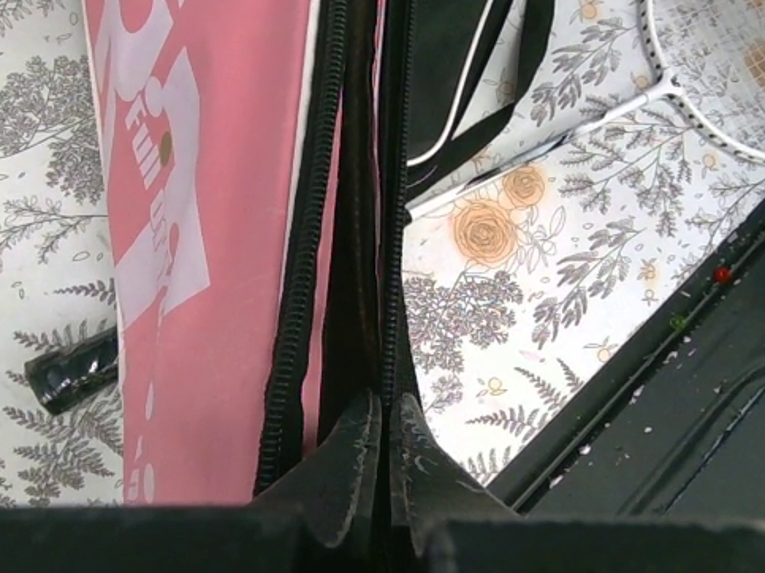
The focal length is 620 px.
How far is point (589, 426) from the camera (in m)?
0.37
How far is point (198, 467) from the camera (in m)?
0.15
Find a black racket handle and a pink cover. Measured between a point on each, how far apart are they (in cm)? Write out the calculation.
Black racket handle: pixel (64, 375), depth ~ 28.7 cm
Pink cover: pixel (208, 209), depth ~ 16.2 cm
Difference across the image ~ 11.8 cm
Depth difference = 28.7 - 16.2 = 12.5 cm
Straight-line distance = sqrt(difference across the image**2 + depth difference**2) = sqrt(11.8**2 + 12.5**2) = 17.2 cm
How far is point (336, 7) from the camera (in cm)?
14.3
